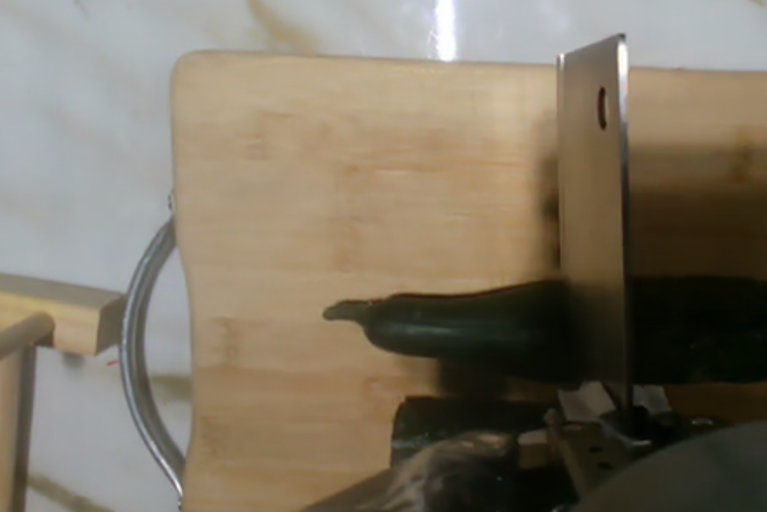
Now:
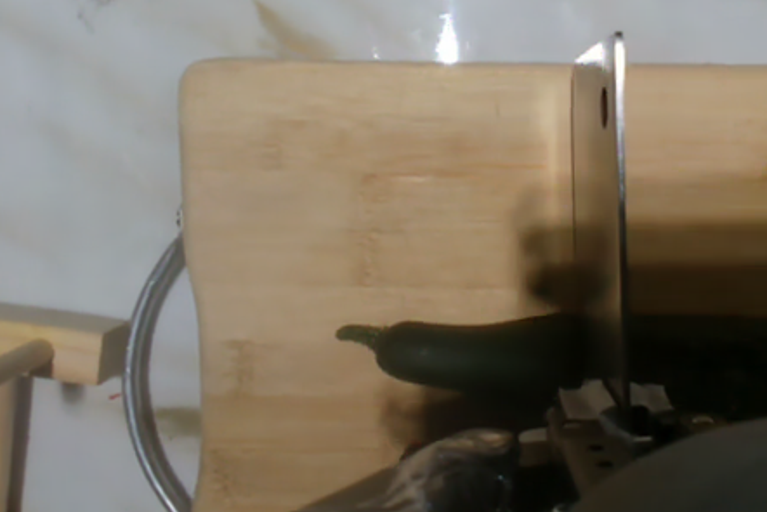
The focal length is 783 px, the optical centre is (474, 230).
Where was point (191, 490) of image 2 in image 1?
[184, 451]
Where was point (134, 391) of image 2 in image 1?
[130, 360]
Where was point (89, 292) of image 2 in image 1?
[88, 266]
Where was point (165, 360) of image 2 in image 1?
[160, 331]
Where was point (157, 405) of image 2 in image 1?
[151, 372]
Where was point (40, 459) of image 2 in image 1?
[45, 418]
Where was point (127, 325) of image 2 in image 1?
[123, 299]
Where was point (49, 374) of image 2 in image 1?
[51, 344]
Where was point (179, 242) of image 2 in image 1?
[170, 224]
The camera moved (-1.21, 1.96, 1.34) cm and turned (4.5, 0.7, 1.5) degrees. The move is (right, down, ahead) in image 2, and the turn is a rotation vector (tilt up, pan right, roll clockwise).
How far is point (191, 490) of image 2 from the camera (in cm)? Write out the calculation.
Same point in image 1: (184, 451)
Lens distortion: small
Without the rotation = (184, 451) rotated by (-4.5, -0.7, -1.5) degrees = (172, 528)
Shift in y = 528 - 490 = 38 px
Pixels from centre = 528 - 230 = 298 px
Depth = (focal length * move down - pixels from centre * move ahead) / shift = (783 * 1.96 - 298 * 1.34) / 38 = (1534.68 - 399.32) / 38 = 1135.36 / 38 = 29.9 cm
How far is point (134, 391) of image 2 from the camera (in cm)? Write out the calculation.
Same point in image 1: (130, 360)
Lens distortion: small
Without the rotation = (130, 360) rotated by (-4.5, -0.7, -1.5) degrees = (117, 434)
Shift in y = 434 - 391 = 43 px
Pixels from centre = 434 - 230 = 204 px
Depth = (focal length * move down - pixels from centre * move ahead) / shift = (783 * 1.96 - 204 * 1.34) / 43 = (1534.68 - 273.36) / 43 = 1261.32 / 43 = 29.3 cm
